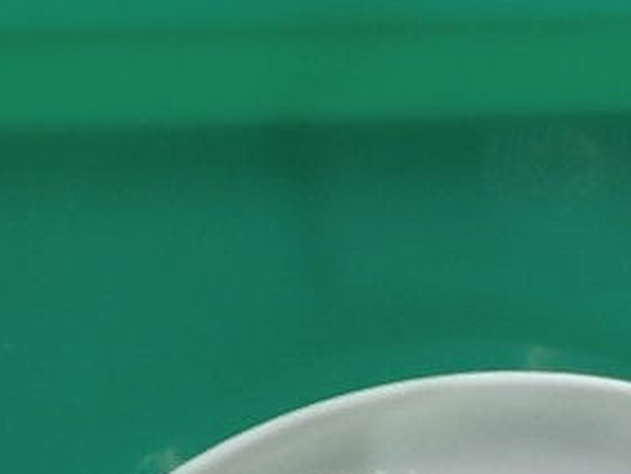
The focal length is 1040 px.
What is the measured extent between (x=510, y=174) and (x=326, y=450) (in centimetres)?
5.5

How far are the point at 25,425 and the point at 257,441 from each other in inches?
1.81

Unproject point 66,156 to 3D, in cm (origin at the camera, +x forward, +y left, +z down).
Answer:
(17.2, 4.1, -1.3)

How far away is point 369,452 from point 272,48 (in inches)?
2.46

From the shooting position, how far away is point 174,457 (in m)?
0.173

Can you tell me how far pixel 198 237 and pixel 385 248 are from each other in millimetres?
31

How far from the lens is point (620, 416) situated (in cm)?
15.7

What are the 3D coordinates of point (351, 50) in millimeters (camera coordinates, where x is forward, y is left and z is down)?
(154, -5, -28)

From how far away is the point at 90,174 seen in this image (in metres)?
0.172

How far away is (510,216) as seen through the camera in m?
0.173

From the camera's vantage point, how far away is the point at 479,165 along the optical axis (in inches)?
6.81

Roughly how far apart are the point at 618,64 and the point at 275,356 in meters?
0.072

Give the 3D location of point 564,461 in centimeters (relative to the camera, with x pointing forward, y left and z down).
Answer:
(16.4, -3.9, 3.5)

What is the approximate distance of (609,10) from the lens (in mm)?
142

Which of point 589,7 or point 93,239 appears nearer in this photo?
point 589,7

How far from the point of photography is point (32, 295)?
172mm

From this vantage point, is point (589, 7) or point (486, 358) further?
point (486, 358)

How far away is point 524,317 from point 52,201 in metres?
0.080

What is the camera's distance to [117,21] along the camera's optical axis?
14.0 centimetres

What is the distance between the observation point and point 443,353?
0.570ft
